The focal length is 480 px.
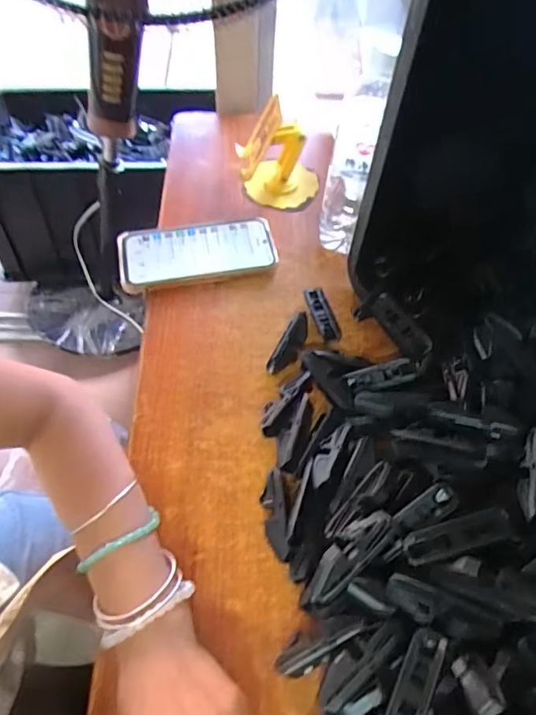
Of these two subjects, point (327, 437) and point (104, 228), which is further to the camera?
point (104, 228)

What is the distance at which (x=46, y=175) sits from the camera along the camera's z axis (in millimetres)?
992

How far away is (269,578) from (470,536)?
0.15m

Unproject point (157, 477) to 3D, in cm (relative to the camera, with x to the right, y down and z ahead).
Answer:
(-9.4, 10.3, 41.3)

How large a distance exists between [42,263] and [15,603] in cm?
94.2

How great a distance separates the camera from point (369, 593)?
1.071 feet

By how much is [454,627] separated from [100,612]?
0.776 ft

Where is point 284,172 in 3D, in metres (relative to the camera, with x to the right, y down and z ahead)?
(0.020, -0.224, 0.585)

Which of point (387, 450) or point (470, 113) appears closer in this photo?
point (387, 450)

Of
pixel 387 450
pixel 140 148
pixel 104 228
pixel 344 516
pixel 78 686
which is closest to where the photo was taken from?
pixel 344 516

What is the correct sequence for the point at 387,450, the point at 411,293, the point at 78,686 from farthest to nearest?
1. the point at 78,686
2. the point at 411,293
3. the point at 387,450

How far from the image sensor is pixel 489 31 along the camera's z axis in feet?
1.30

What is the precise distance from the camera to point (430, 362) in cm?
43.6

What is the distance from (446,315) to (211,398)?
239mm

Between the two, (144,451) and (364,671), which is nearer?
(364,671)

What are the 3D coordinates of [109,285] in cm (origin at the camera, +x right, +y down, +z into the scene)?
(-38.5, -17.5, 118.3)

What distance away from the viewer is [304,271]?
0.54 metres

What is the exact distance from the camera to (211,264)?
1.744ft

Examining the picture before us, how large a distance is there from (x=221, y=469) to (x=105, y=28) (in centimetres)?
55.5

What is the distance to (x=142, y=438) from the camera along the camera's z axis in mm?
427

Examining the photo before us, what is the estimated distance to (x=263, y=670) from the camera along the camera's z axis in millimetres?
341

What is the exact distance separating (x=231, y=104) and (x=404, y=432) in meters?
0.62

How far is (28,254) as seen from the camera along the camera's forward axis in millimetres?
1176
